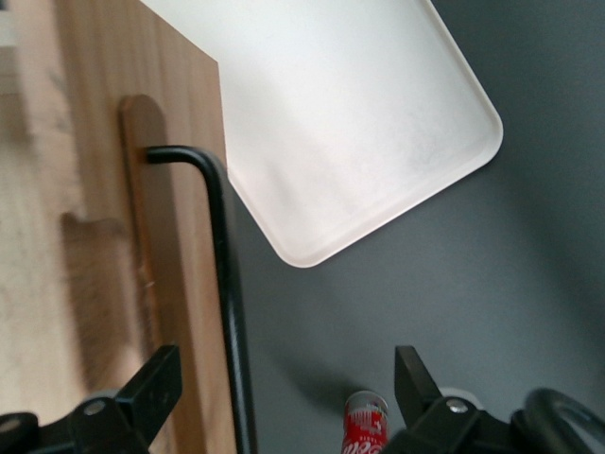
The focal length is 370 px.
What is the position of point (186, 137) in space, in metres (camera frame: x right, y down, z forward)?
(-0.069, -0.052, 0.210)

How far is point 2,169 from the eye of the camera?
0.722ft

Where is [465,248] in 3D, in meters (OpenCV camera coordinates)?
(0.170, 0.022, 0.390)

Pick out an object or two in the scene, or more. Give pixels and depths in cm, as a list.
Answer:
- black handle bar [230, 321]: 14.8 cm
- red can [365, 425]: 39.5 cm

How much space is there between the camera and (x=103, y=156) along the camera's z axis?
0.13 meters

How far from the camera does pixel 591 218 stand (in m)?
0.36

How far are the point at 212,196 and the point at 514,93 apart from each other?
1.116 feet

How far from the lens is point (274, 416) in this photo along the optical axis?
1.529ft

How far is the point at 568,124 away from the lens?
35.2 centimetres

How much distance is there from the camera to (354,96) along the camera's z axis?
0.38m

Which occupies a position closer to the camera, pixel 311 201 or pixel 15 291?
pixel 15 291

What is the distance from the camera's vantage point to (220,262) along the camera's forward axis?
0.481ft

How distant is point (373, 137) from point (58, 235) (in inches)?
12.66

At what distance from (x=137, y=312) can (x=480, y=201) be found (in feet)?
1.14

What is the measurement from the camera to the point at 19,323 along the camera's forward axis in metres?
0.23

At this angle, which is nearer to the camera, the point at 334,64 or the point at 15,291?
the point at 15,291

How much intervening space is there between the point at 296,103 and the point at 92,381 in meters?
0.33

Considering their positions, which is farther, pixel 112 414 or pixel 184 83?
pixel 184 83
